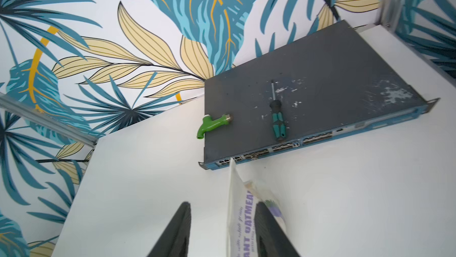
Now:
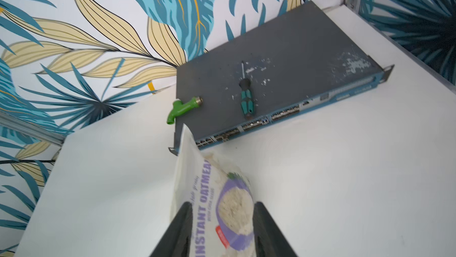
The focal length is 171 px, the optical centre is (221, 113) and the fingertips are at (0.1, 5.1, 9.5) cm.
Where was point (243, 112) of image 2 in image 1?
[275, 135]
